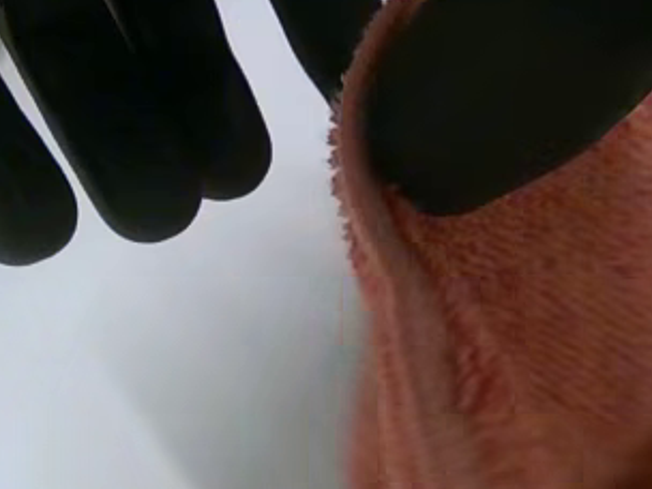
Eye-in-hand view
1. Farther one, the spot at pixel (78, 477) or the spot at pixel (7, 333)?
spot at pixel (7, 333)
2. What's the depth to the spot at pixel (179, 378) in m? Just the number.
0.255
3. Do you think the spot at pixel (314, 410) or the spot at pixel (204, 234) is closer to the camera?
spot at pixel (314, 410)
